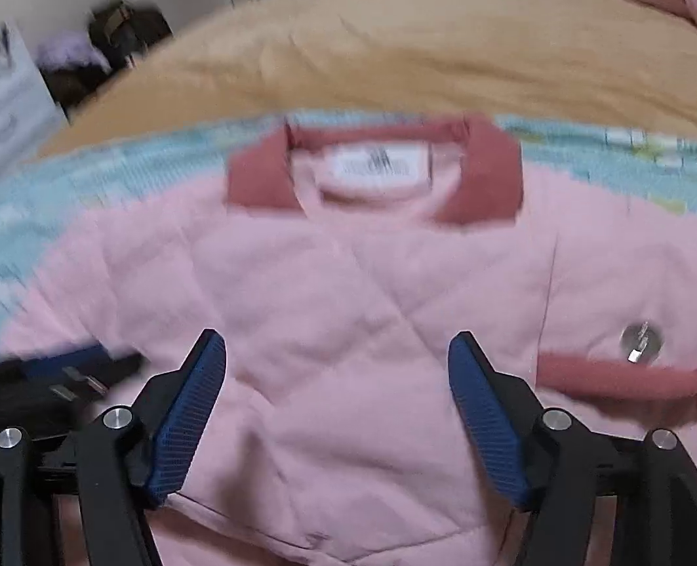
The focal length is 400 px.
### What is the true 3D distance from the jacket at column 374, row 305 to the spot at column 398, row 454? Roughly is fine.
Roughly 0.06 m.

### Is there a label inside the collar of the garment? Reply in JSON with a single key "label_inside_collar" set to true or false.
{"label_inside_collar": true}

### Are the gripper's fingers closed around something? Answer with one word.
No

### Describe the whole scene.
A pink quilted garment with a darker reddish-pink collar is laid out on a light blue patterned fabric, with a tan cloth surface behind it. Black gripper fingers with ridged blue pads reach in from the bottom of the view. Some blurry dark and pale items are in the upper left background.

